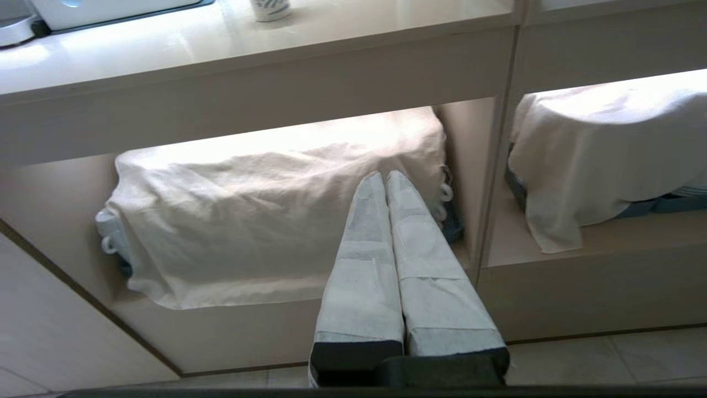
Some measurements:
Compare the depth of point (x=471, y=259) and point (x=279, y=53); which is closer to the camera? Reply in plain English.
Point (x=279, y=53) is closest.
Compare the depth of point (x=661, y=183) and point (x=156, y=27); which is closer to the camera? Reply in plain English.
Point (x=156, y=27) is closest.
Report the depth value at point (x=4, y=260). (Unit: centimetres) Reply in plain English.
Roughly 66.7 centimetres from the viewpoint.
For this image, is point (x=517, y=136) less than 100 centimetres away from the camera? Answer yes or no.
Yes.
